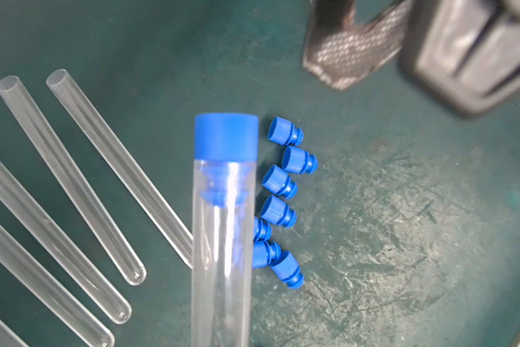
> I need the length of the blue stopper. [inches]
About 0.6 in
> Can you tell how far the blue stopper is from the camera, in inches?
About 3.1 in
